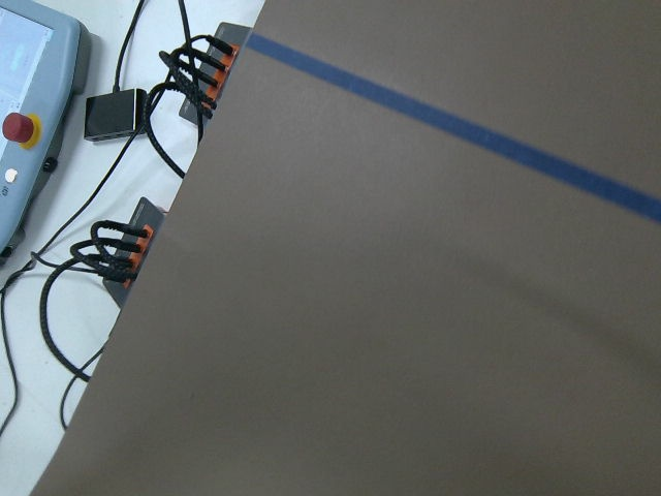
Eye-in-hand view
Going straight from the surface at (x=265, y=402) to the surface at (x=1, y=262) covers 41.8 centimeters.
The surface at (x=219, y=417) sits 29.5 centimeters from the camera.
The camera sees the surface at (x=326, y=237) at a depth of 28.1 centimeters.
